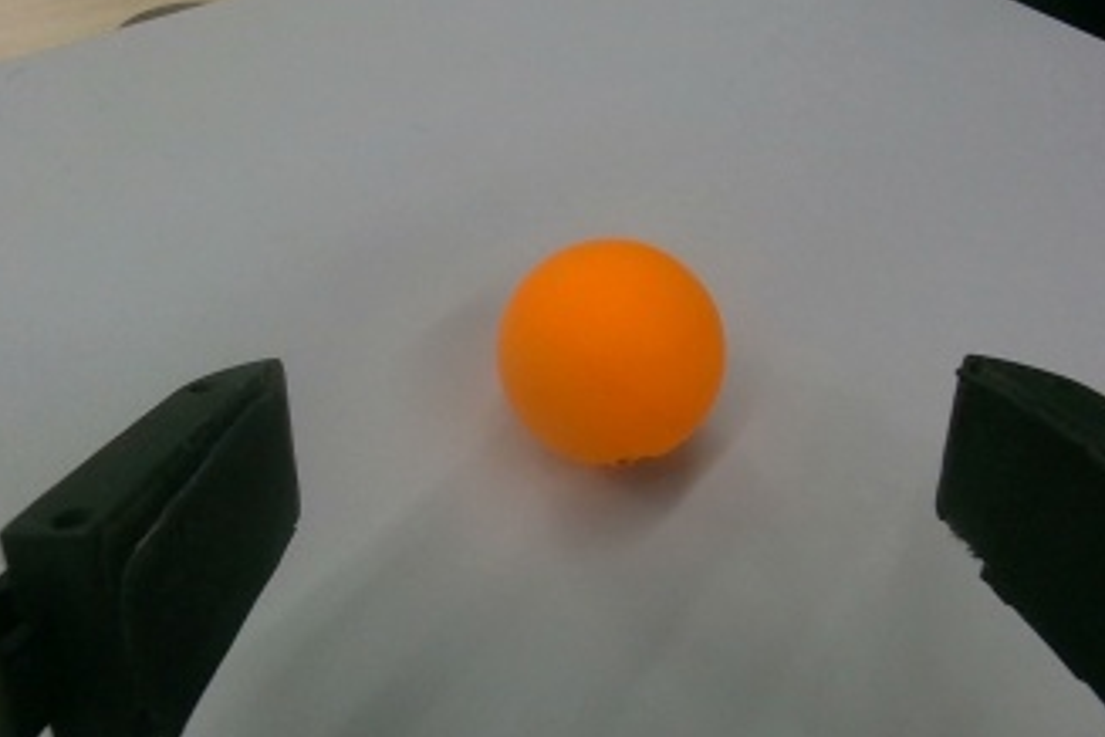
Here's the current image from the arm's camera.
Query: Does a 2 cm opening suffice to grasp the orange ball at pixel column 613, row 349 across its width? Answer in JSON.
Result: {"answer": false}
